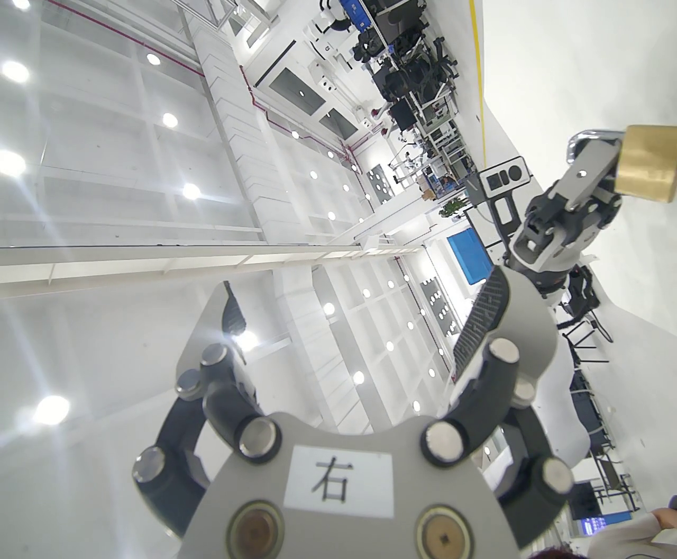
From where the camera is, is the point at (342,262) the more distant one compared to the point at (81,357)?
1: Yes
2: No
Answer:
1
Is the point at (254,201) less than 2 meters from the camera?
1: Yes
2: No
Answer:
2
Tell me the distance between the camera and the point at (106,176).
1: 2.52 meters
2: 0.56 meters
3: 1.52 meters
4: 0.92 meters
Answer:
1
